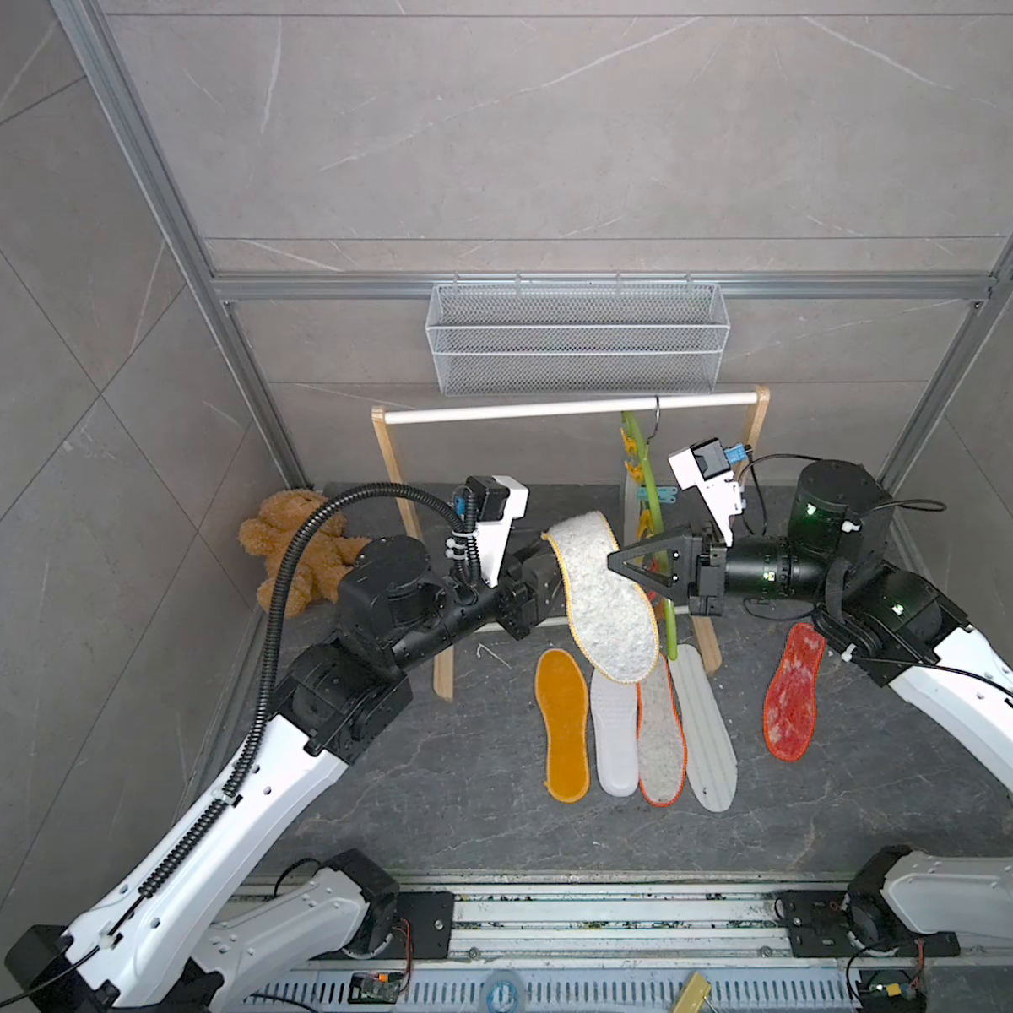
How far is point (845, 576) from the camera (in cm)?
47.9
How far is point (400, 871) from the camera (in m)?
0.805
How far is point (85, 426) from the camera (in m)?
0.715
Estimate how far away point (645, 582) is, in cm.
56.3
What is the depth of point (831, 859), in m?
0.800
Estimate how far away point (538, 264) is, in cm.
92.4
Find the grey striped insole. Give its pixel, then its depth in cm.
(712, 772), 87.0 cm
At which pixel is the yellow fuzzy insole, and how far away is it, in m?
(562, 686), 0.946 m
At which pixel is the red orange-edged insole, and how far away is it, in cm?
(791, 709), 92.5 cm
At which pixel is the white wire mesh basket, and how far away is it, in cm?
(685, 342), 90.5 cm
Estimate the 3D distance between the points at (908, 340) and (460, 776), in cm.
100.2
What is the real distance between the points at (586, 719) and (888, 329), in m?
0.792
